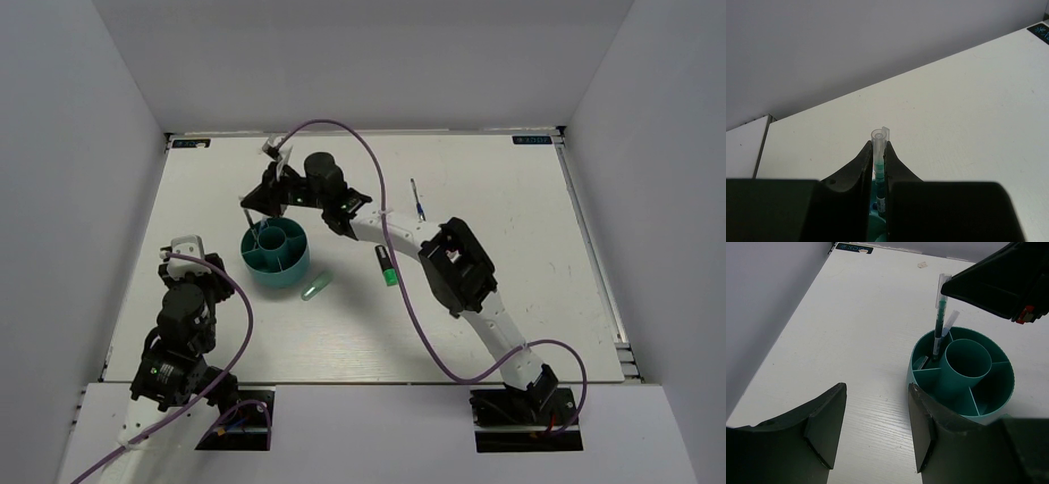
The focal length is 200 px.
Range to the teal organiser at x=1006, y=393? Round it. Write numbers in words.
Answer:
Twenty-eight centimetres
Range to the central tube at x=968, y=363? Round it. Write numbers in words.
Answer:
Thirty-one centimetres
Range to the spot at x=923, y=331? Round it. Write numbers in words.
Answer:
Forty-four centimetres
